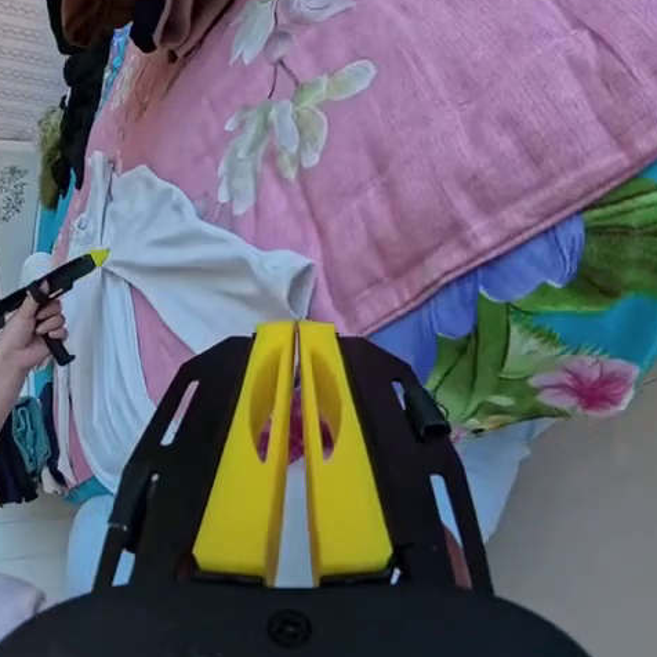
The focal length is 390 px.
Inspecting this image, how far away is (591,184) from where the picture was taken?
12.3cm

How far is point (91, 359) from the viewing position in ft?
2.098

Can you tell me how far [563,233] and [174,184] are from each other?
37.9cm

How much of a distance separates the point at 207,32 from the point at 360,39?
291 mm

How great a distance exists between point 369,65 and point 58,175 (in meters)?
1.454

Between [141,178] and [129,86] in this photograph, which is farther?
[129,86]

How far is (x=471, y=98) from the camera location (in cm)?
14.8

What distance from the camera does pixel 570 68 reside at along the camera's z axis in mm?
116

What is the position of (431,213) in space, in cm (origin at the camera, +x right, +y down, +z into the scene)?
(4.7, -5.1, 16.7)

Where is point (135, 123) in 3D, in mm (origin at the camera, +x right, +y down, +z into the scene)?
(-320, -349, 551)

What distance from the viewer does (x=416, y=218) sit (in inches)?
6.80

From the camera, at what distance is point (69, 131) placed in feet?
3.236

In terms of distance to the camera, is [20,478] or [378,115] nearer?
[378,115]

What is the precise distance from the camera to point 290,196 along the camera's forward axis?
0.247 metres

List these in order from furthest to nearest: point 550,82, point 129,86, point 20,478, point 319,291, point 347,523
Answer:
point 20,478, point 129,86, point 319,291, point 550,82, point 347,523

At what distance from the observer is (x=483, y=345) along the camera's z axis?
0.602 ft

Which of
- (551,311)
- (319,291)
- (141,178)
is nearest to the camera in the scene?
(551,311)

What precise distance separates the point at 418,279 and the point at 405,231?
2.4cm

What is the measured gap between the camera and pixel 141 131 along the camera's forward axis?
515 millimetres

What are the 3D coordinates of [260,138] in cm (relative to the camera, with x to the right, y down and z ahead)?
(-5.1, -14.6, 27.4)

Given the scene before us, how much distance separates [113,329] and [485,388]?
506 mm

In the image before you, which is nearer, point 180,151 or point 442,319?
point 442,319

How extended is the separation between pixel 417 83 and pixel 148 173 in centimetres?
38.3
